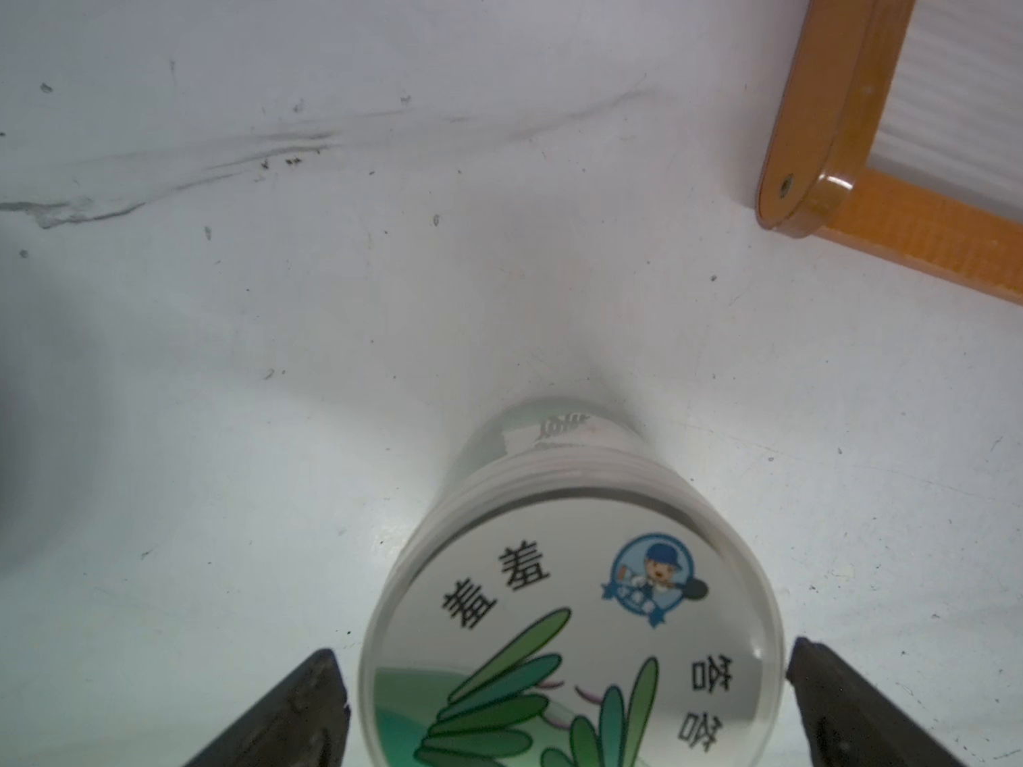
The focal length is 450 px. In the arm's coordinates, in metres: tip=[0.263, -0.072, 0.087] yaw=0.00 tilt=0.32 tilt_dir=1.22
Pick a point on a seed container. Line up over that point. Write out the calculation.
Seed container: pixel (572, 624)
Spot straight below the gripper: (559, 664)
Error right in the picture ≈ 0.001 m
Error up in the picture ≈ 0.015 m
Picture right, in the arm's axes = (cos(yaw), sin(yaw)) = (cos(0.00), sin(0.00)) = (1.000, 0.000)
Picture up, in the arm's axes = (-sin(yaw), cos(yaw)) = (0.000, 1.000)
Move = error right · picture right + error up · picture up = 0.001 · (1.000, 0.000) + 0.015 · (0.000, 1.000) = (0.001, 0.015) m
Target = tip + move = (0.263, -0.072) + (0.001, 0.015) = (0.264, -0.057) m
Distance to move = √(0.001² + 0.015²) = 0.015 m
Lined up before moving (within 0.02 m)? 0.015 < 0.02, so yes
